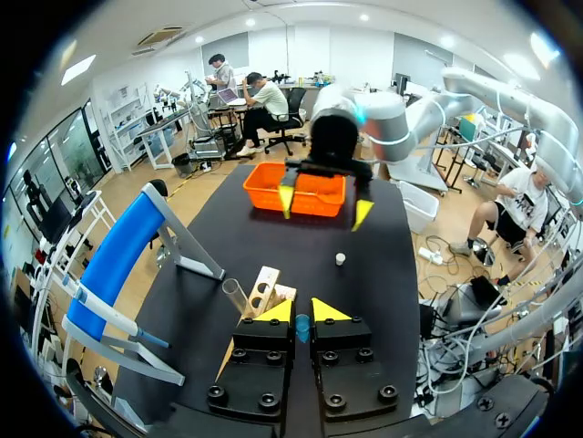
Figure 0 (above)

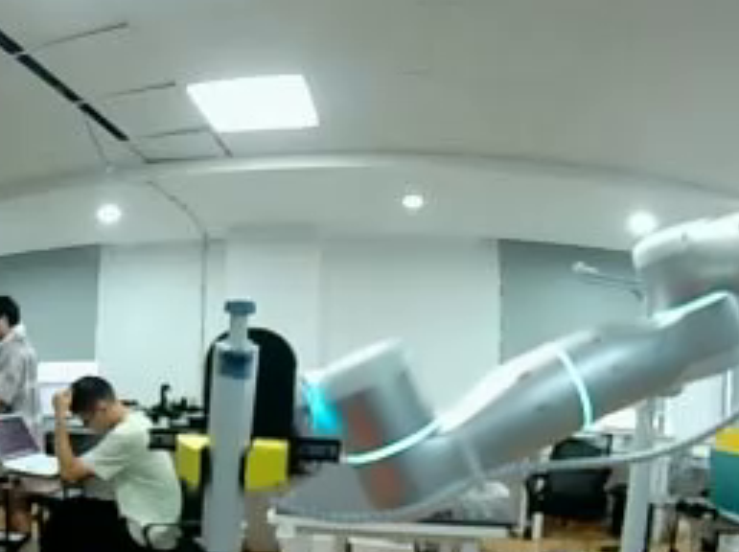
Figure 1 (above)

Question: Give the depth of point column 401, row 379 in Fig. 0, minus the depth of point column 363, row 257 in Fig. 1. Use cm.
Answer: -519 cm

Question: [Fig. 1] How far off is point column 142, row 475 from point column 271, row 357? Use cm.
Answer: 209 cm

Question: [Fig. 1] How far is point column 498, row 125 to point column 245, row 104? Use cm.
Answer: 139 cm

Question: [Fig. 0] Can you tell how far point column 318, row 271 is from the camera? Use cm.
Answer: 45 cm

